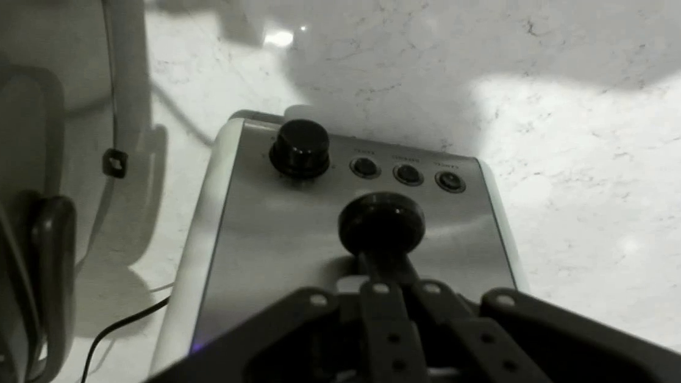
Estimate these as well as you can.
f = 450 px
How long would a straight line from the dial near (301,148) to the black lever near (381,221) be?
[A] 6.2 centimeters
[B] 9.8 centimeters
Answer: [A]
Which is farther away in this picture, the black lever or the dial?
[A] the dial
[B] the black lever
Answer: [A]
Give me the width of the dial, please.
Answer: 2.9 centimeters
